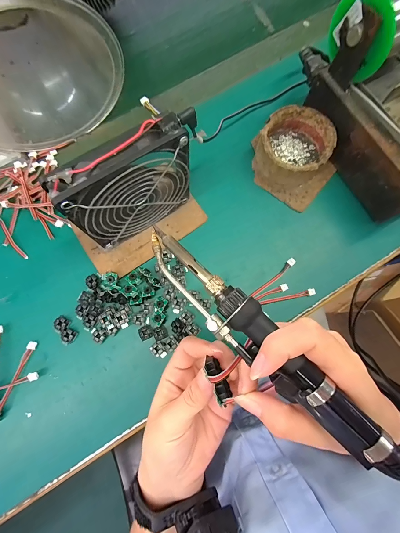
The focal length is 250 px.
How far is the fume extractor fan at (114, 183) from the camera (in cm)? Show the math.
Edges: (51, 203), (196, 123)
Real span ≈ 16.4 cm
Span in the image = √((196 - 51)² + (203 - 123)²) = 166 px
Distance = focal length × real span / span in the image = 250 × 16.4 / 166 = 24.7 cm
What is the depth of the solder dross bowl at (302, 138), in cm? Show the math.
Edges: (260, 135), (337, 135)
Real span ≈ 9.4 cm
Span in the image = 337 - 260 = 77 px
Distance = focal length × real span / span in the image = 250 × 9.4 / 77 = 30.5 cm
